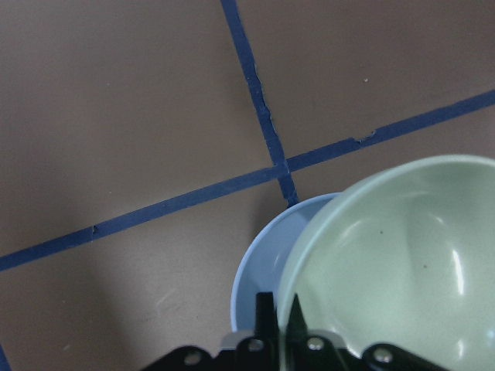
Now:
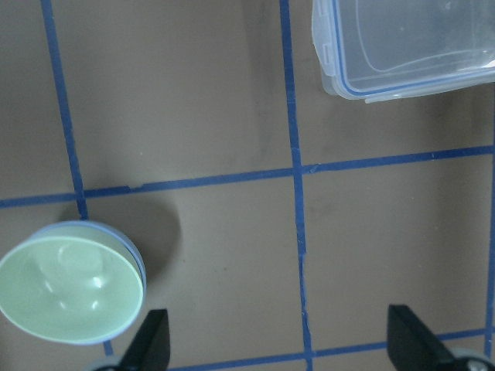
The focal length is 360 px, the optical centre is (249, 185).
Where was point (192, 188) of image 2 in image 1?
[453, 120]
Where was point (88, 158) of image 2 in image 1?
[287, 106]
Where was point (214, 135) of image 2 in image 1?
[475, 28]
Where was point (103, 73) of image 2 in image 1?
out of view
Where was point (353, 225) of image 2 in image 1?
out of view
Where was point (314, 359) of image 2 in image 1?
out of view
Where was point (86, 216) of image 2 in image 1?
[293, 202]
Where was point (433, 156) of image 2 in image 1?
out of view
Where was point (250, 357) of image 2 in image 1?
out of view
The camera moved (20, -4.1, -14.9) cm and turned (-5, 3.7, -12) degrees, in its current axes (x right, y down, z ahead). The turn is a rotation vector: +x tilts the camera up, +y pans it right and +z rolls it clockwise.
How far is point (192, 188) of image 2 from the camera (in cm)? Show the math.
Same point in image 1: (453, 120)
Lens distortion: small
With the camera's turn undone = (453, 120) rotated by (5, -3.7, 12) degrees = (438, 131)
Disparity in x = 438 - 192 = 246 px
Pixels from centre = 438 - 249 = 189 px
Depth = (focal length * move right - pixels from centre * move ahead) / disparity = (360 * 20 - 189 * (-14.9)) / 246 = (7200 - (-2816.1)) / 246 = 10016.1 / 246 = 40.7 cm
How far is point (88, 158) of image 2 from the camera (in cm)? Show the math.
Same point in image 1: (287, 106)
Lens distortion: small
With the camera's turn undone = (287, 106) rotated by (5, -3.7, 12) degrees = (283, 81)
Disparity in x = 283 - 88 = 195 px
Pixels from centre = 283 - 249 = 34 px
Depth = (focal length * move right - pixels from centre * move ahead) / disparity = (360 * 20 - 34 * (-14.9)) / 195 = (7200 - (-506.6)) / 195 = 7706.6 / 195 = 39.5 cm
